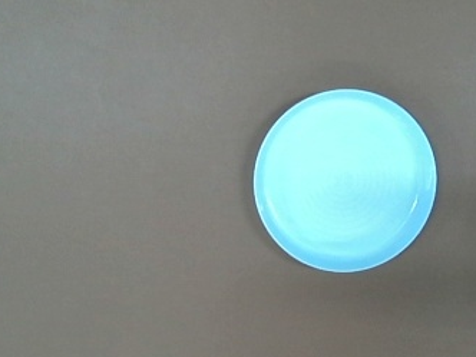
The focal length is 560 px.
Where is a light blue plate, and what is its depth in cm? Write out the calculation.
Position in the image: (346, 169)
Endpoints: (280, 245), (409, 117)
Apparent span = sqrt((409 - 280)^2 + (245 - 117)^2) = 182 px
Physical span ≈ 18.5 cm
Distance = focal length * physical span / apparent span = 560 * 18.5 / 182 = 56.9 cm
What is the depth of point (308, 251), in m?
0.582
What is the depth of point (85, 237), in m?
0.581
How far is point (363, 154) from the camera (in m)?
0.573
